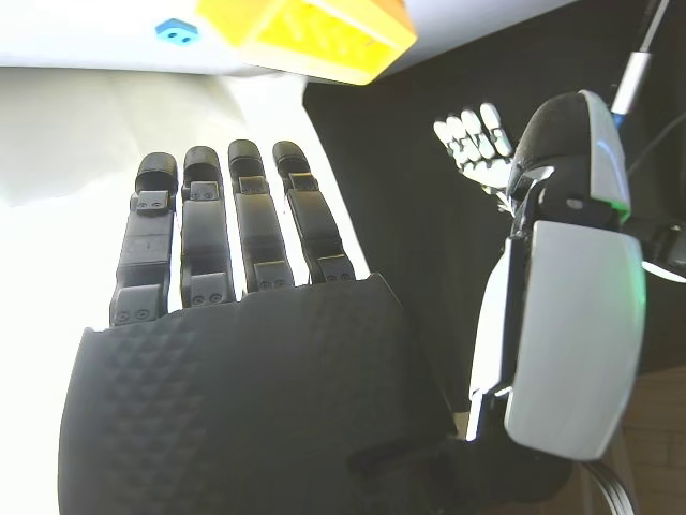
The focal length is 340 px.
From where the picture was taken, pixel (129, 159) is about 432 millimeters away.
